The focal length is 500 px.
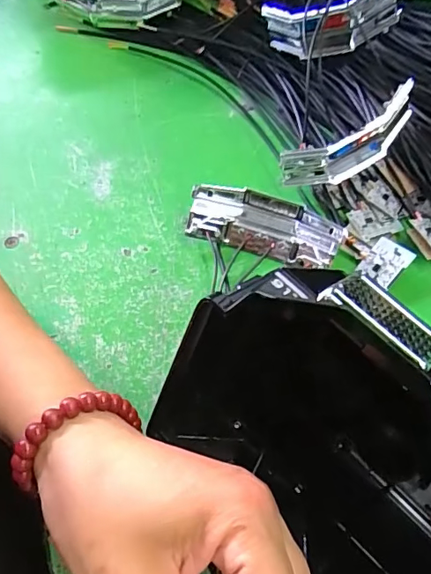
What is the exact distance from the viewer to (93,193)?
0.359 metres

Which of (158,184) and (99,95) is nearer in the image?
(158,184)

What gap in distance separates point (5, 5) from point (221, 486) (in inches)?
19.07

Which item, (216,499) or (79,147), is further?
(79,147)

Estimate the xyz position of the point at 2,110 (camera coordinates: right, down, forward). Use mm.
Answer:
(-166, -136, 403)

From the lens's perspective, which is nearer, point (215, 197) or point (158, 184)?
point (215, 197)

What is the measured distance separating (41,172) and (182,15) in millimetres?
186

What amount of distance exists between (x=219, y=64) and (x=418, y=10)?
0.509ft

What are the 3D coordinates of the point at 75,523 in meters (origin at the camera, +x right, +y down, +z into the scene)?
(-0.049, 0.082, 0.164)

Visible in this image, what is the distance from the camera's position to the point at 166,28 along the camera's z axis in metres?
0.424

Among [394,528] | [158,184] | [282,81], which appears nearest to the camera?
[394,528]

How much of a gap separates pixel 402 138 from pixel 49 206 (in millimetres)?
247

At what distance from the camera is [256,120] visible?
0.394 metres

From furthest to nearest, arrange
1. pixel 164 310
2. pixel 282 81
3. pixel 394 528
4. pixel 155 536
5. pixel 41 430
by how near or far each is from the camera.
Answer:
pixel 282 81
pixel 164 310
pixel 394 528
pixel 41 430
pixel 155 536

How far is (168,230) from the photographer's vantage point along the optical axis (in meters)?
0.341

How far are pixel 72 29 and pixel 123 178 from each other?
6.71 inches

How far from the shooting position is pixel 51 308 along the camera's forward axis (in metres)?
0.313

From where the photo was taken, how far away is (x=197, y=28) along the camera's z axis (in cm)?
42.9

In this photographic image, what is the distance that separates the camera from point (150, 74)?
0.418 metres

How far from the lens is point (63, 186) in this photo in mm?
362

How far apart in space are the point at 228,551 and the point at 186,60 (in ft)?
1.241

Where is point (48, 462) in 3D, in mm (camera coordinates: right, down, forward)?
(-63, 66, 181)

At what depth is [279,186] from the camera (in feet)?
1.130
